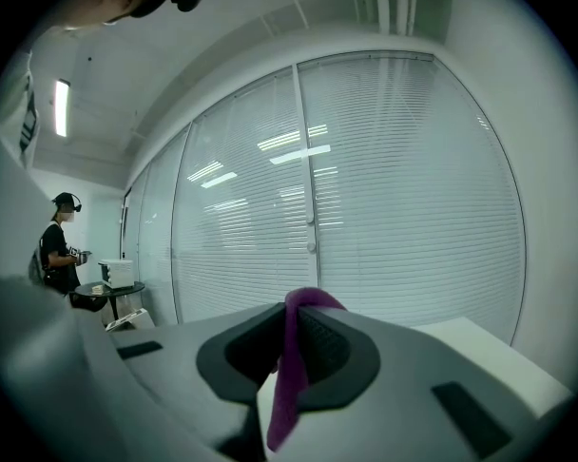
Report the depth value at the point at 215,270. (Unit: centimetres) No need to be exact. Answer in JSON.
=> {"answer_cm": 76}
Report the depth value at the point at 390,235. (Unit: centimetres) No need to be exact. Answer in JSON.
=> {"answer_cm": 46}
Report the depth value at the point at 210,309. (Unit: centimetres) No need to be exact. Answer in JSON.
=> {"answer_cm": 76}
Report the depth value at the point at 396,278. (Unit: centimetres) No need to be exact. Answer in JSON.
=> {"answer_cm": 44}
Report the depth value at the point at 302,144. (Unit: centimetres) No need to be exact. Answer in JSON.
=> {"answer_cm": 61}
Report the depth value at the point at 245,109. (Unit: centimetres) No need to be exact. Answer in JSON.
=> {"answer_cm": 80}
